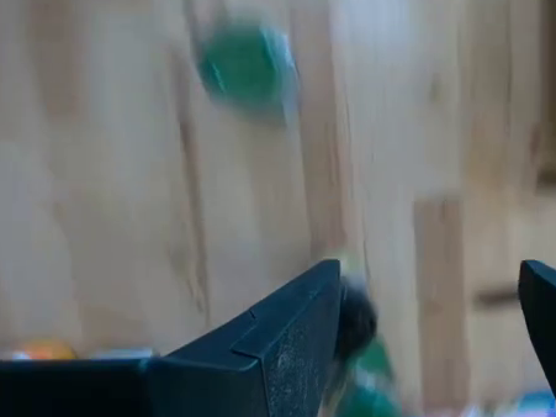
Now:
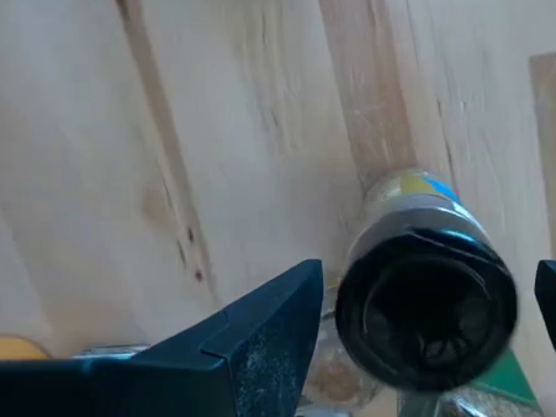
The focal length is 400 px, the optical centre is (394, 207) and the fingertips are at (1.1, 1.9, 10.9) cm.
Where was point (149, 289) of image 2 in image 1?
[162, 311]
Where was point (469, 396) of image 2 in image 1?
[364, 368]
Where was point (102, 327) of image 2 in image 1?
[120, 334]
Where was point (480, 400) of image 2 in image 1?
[370, 370]
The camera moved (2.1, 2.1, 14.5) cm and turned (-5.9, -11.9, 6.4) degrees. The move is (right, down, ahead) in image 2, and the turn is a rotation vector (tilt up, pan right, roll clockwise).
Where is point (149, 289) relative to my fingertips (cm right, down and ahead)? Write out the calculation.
Match in image 1: (162, 311)
Lens distortion: small
Corrected for the turn = (162, 311) rotated by (5.9, 11.9, -6.4) degrees = (275, 279)
Disparity in x = 275 − 149 = 126 px
Pixels from centre = 275 − 394 = -119 px
Depth = (focal length × move right − pixels from centre × move ahead) / disparity = (400 × 2.1 − (-119) × 14.5) / 126 = (840 − (-1725.5)) / 126 = 2565.5 / 126 = 20.4 cm
Right of the camera = (x − centre x) × depth / focal length = (149 − 394) × 20.4 / 400 = -12.5 cm
Down from the camera = (y − centre y) × depth / focal length = (289 − 207) × 20.4 / 400 = 4.2 cm
From the fingertips = (right, down, depth) − fingertips = (-12.5, 4.2, 20.4) − (1.1, 1.9, 10.9) = (-13.6, 2.3, 9.5) cm
Is that point where the fingertips would close? no
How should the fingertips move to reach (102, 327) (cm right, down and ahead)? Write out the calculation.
Match in image 1: (120, 334)
Lens distortion: small
Corrected for the turn = (120, 334) rotated by (5.9, 11.9, -6.4) degrees = (245, 301)
Disparity in x = 245 − 102 = 143 px
Pixels from centre = 245 − 394 = -149 px
Depth = (focal length × move right − pixels from centre × move ahead) / disparity = (400 × 2.1 − (-149) × 14.5) / 143 = (840 − (-2160.5)) / 143 = 3000.5 / 143 = 21.0 cm
Right of the camera ≈ -15.5 cm
Down from the camera ≈ 6.4 cm
From the fingertips = (right, down, depth) − fingertips = (-15.5, 6.4, 21.0) − (1.1, 1.9, 10.9) = (-16.6, 4.5, 10.1) cm
Is that point where the fingertips would close? no
